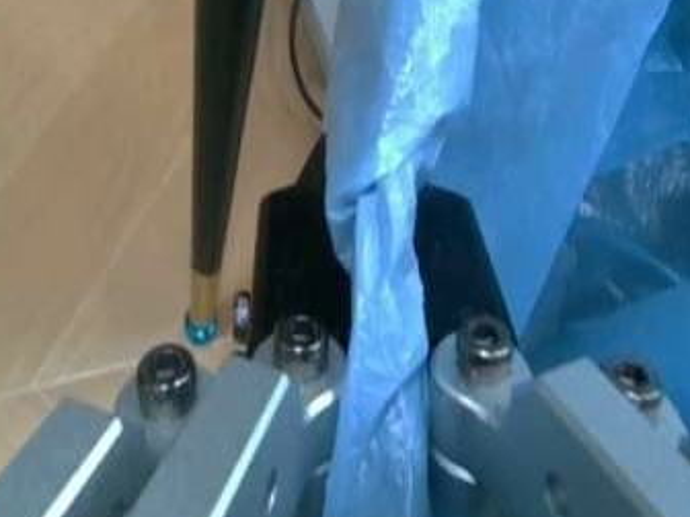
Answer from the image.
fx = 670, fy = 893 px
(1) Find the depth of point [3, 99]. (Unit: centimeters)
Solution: 68.7 cm
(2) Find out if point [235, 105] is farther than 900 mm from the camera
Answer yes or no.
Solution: no
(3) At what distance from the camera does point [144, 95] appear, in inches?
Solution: 28.1 in
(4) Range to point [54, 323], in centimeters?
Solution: 62.8 cm
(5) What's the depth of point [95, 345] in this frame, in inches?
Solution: 24.8 in
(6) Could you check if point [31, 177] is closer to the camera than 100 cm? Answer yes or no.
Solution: yes
